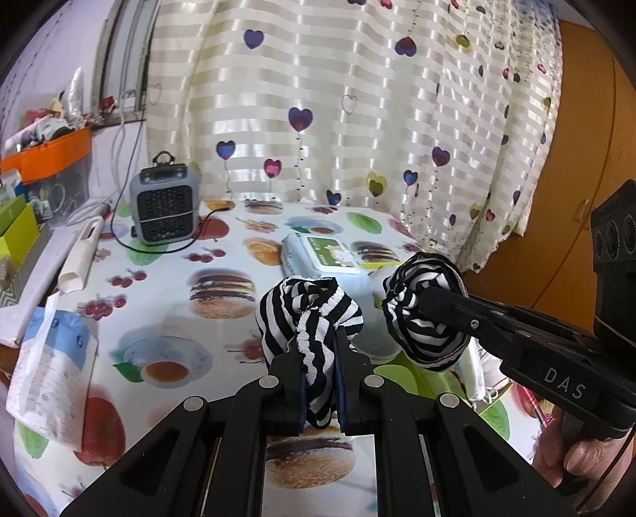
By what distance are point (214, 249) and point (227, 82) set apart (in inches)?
14.41

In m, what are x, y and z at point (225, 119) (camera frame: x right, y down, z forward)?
(-0.203, -0.334, 0.439)

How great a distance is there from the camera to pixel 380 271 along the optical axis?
14.55 inches

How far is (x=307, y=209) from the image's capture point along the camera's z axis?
23.25 inches

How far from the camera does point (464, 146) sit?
2.059 ft

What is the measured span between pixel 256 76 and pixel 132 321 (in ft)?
1.712

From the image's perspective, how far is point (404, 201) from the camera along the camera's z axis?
67.3cm

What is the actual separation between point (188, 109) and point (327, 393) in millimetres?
590

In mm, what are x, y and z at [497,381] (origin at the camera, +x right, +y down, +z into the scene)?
(235, 145, 231)

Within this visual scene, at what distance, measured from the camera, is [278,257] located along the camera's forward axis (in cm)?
41.2

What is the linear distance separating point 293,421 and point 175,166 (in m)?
0.394

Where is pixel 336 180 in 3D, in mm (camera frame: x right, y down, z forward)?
(52, -242, 632)

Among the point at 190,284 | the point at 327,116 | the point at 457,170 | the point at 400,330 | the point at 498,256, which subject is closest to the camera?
the point at 400,330

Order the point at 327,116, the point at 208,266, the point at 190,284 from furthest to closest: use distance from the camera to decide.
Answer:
the point at 327,116, the point at 208,266, the point at 190,284

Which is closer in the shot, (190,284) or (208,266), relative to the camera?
(190,284)

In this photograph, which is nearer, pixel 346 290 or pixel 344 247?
pixel 346 290

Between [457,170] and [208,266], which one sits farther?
[457,170]

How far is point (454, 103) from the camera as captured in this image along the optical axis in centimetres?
53.3

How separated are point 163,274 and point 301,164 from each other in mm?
444

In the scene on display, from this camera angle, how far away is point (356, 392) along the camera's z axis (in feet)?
0.247

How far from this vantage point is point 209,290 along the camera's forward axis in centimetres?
31.8

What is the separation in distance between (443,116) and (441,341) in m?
0.738

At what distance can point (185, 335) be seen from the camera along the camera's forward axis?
0.253m
